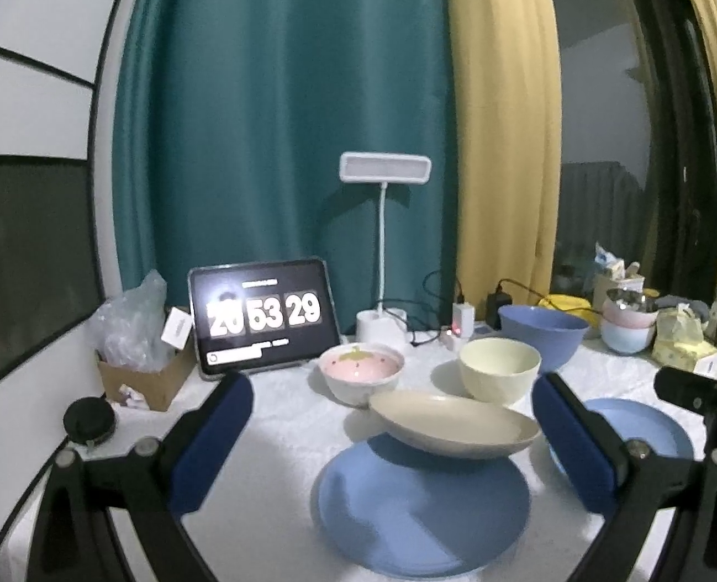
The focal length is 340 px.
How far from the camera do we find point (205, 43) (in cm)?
45.5

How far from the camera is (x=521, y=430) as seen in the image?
335mm

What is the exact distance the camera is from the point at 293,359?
0.544m

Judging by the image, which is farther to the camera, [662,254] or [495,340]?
[662,254]

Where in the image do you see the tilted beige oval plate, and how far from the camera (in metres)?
(455, 423), 0.392 metres

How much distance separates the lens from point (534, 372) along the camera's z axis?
389mm

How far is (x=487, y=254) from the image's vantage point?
2.027 ft

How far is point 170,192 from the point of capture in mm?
538

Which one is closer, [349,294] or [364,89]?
[364,89]

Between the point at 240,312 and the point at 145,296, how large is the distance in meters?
0.162

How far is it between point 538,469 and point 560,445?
0.954 feet

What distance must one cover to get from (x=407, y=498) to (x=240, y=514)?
16.2 centimetres

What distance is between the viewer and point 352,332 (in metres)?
0.658

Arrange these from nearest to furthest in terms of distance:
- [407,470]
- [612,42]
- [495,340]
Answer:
[407,470] → [495,340] → [612,42]

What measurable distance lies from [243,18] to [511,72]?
510 millimetres

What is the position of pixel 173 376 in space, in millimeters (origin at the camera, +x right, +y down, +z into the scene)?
(-274, 126, 433)

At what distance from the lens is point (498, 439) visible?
1.131 feet

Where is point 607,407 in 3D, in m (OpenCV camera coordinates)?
(0.324, 0.159, 0.339)
